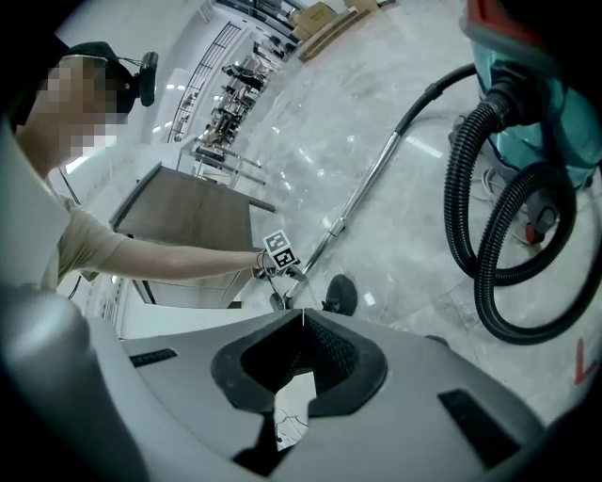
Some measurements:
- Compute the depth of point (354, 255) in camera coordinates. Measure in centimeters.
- 46.2 cm
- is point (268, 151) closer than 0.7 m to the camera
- No
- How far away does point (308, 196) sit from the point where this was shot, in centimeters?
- 71.5 cm
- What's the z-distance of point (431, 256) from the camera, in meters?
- 0.289 m
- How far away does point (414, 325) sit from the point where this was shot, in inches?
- 11.0 in
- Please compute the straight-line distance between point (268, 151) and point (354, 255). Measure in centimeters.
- 152.3 cm
